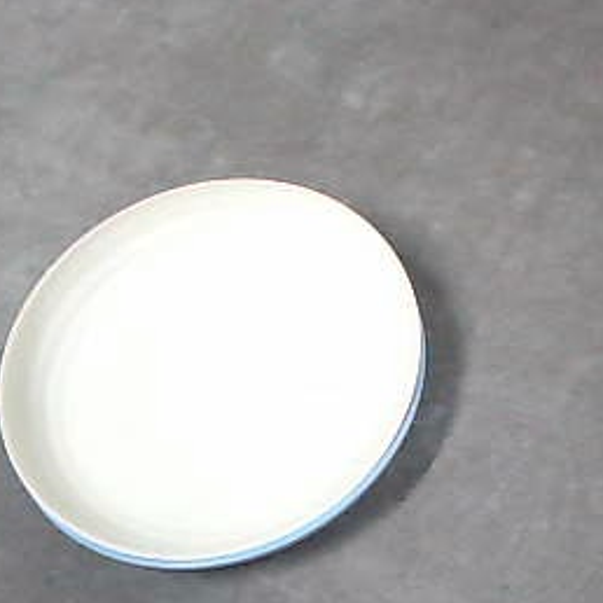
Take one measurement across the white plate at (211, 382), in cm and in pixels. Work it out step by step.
Actual size ≈ 19.8 cm
Edge pixels: (17, 472), (405, 277)
Apparent size = √((405 − 17)² + (472 − 277)²) = 434 px
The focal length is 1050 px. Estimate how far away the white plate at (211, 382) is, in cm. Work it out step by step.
Depth = focal length × actual size ÷ apparent size = 1050 × 19.8 ÷ 434 = 47.9 cm
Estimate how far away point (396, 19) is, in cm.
62.2
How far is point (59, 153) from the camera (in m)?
0.629
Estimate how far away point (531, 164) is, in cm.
54.1
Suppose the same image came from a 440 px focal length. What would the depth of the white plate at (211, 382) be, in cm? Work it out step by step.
Depth = focal length × actual size ÷ apparent size = 440 × 19.8 ÷ 434 = 20.1 cm
